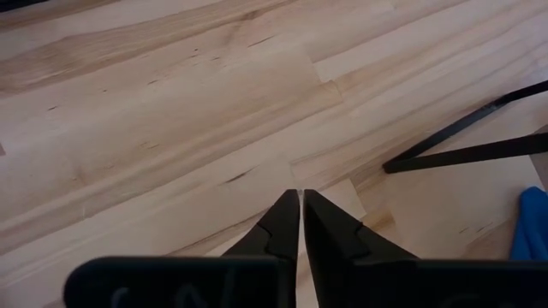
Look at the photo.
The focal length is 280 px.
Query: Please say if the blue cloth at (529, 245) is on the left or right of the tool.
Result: right
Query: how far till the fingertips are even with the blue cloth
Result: 6 in
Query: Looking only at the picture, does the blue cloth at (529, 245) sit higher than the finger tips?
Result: no
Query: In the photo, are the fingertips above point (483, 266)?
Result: yes
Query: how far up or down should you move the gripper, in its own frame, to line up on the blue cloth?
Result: 6 in down
